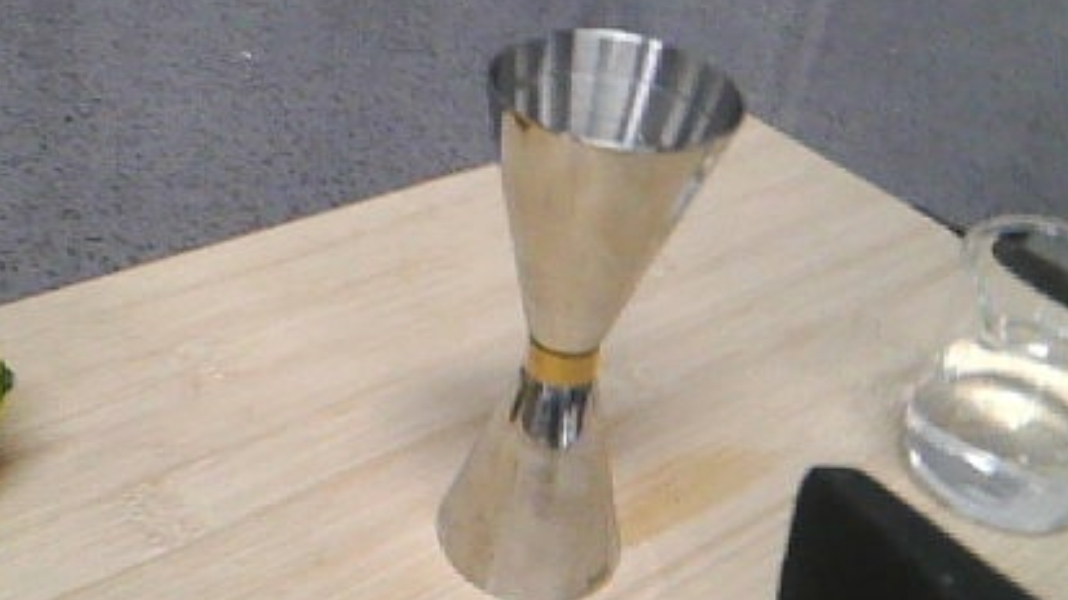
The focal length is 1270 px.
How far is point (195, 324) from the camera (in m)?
0.346
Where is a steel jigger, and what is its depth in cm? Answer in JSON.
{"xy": [611, 120], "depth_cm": 24.4}
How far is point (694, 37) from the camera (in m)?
0.579
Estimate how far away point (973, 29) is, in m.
0.615
